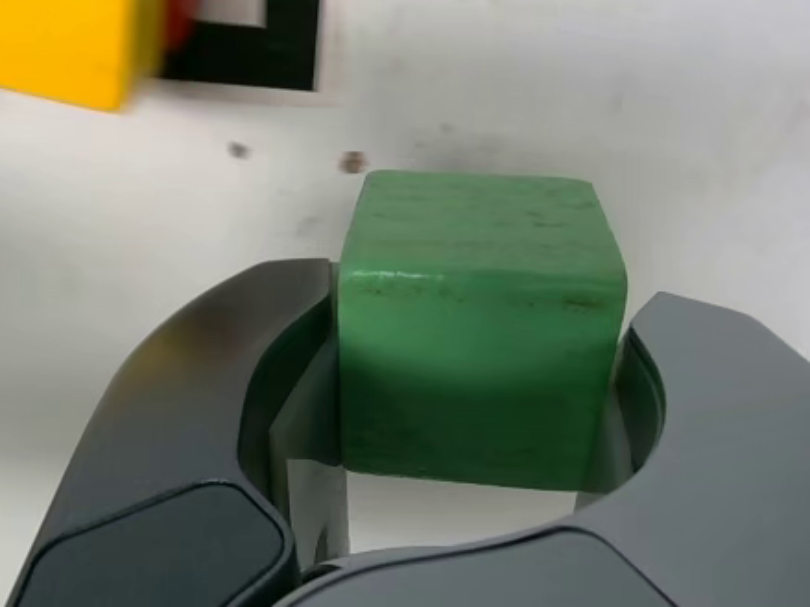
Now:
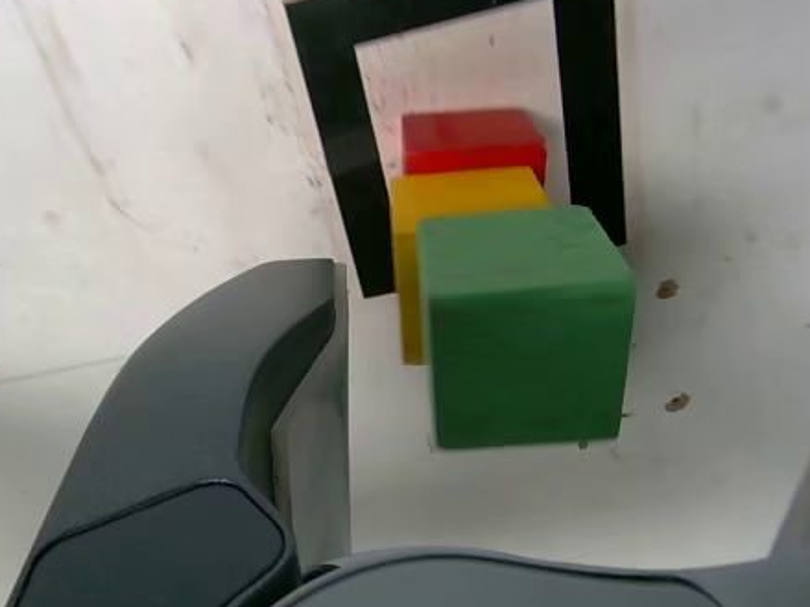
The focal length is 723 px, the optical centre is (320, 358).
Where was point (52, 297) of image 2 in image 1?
out of view
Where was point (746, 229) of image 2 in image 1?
[423, 125]
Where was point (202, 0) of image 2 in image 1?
out of view
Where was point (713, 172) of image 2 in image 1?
[399, 47]
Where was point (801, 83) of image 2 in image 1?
out of view
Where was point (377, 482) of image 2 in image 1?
[10, 322]
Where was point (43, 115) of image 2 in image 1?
out of view
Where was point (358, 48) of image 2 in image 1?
out of view
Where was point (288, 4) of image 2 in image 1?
out of view
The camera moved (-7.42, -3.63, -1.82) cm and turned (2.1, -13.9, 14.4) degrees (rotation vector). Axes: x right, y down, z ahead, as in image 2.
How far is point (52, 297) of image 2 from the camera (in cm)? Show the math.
Match in image 1: out of view, so can't triangulate
Depth ≈ 27.7 cm
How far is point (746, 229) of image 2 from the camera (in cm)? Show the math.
Match in image 1: (423, 125)
Lens distortion: small
With the camera's turn undone = (423, 125) rotated by (-2.1, 13.9, -14.4) degrees = (545, 100)
Disparity in x = 545 − 746 = -201 px
Pixels from centre = 545 − 320 = 225 px
Depth = (focal length × move right − pixels from centre × move ahead) ÷ disparity = (723 × (-7.42) − 225 × (-1.82)) ÷ (-201) = (-5364.66 − (-409.5)) ÷ (-201) = -4955.16 ÷ (-201) = 24.7 cm
